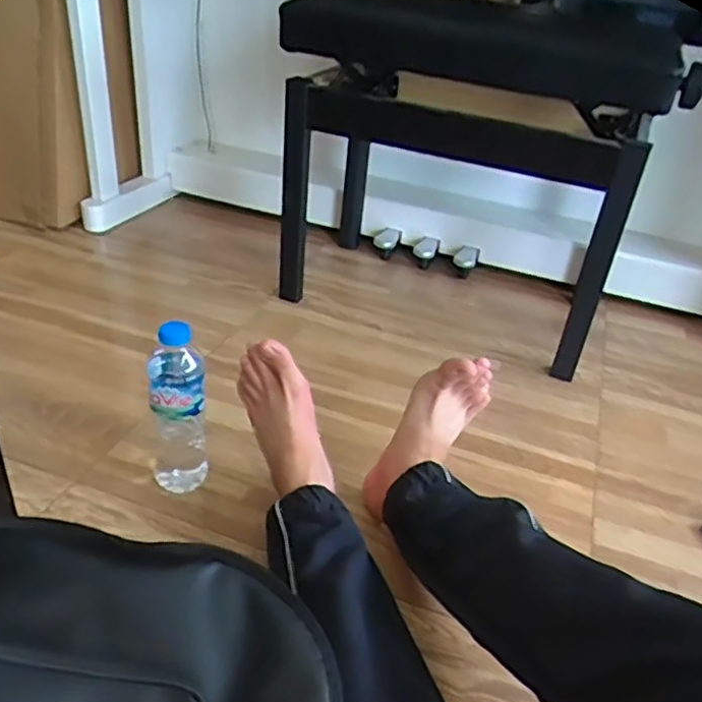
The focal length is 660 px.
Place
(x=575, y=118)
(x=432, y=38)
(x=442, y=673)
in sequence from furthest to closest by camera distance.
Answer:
(x=432, y=38), (x=575, y=118), (x=442, y=673)

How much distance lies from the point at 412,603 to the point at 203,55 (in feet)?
4.294

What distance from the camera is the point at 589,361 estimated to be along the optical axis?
3.556ft

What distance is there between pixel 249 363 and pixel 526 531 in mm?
342

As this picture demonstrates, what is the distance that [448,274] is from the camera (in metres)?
1.341

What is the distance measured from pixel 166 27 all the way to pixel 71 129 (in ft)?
1.182

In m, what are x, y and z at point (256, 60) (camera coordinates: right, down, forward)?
(-0.208, -0.642, 1.465)

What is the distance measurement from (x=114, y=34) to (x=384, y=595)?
128.9 cm

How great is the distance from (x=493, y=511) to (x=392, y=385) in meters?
0.414

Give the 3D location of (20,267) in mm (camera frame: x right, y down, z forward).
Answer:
(-642, -163, 1287)

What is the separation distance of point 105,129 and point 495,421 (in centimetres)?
98.4

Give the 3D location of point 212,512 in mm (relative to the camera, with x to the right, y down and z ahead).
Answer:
(-163, 189, 772)

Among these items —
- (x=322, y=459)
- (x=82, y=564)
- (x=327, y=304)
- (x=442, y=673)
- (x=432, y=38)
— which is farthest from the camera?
(x=327, y=304)

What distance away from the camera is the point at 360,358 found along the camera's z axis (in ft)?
3.531

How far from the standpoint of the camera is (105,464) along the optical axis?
82.4 centimetres

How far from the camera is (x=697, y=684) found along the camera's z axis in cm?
40.3

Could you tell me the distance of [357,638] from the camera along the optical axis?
527 mm

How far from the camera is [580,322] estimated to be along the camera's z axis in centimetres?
111.5

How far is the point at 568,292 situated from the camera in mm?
1278

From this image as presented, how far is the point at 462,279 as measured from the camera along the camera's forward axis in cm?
131.5

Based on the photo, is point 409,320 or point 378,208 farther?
point 378,208

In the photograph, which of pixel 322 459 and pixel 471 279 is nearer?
pixel 322 459

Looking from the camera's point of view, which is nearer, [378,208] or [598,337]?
[598,337]
